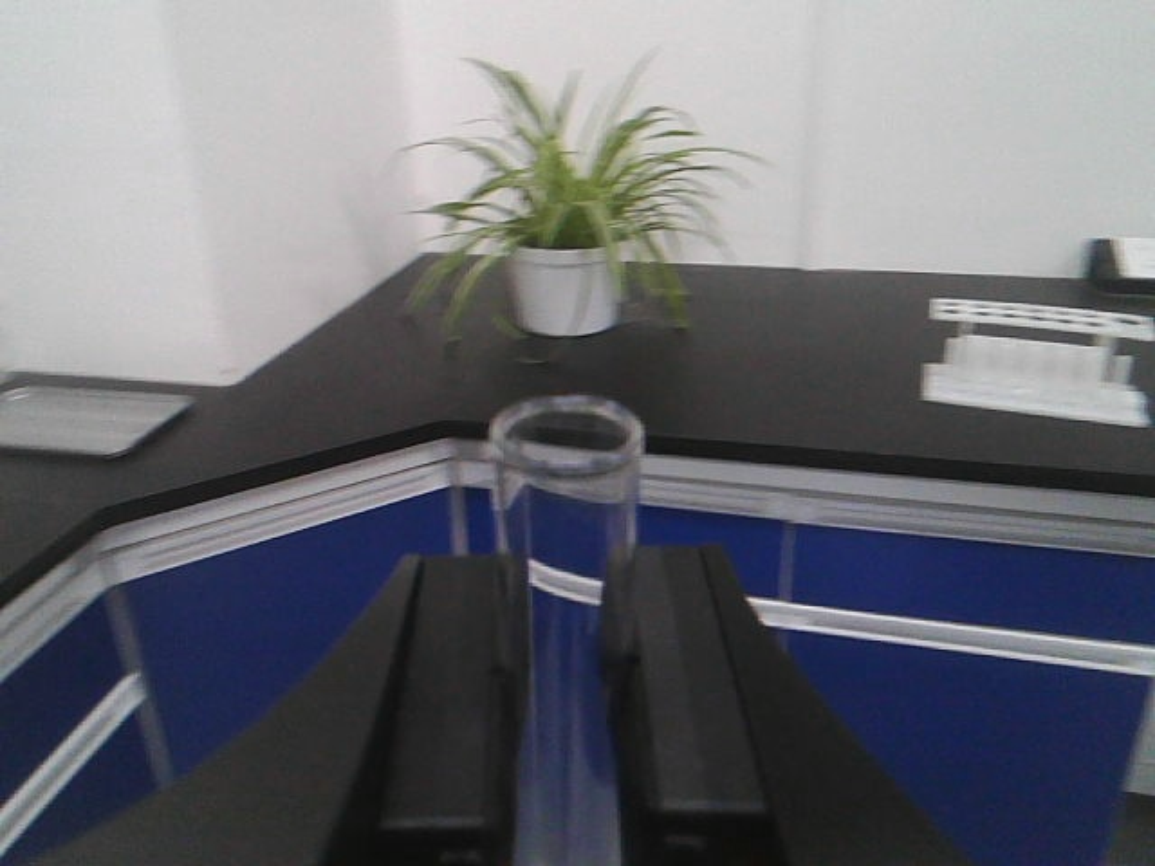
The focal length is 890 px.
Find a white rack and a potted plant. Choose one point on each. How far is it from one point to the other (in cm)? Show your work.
White rack: pixel (1013, 374), depth ≈ 102.8 cm
Potted plant: pixel (587, 217), depth ≈ 117.9 cm
Offset in the image plane ≈ 52.8 cm
Depth offset = 117.9 - 102.8 = 15.1 cm
Distance = sqrt(offset in the image plane^2 + depth offset^2) = sqrt(52.8^2 + 15.1^2) = 54.9 cm
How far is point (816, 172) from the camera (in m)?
1.515
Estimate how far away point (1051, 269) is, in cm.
149.8
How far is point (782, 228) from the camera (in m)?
1.563
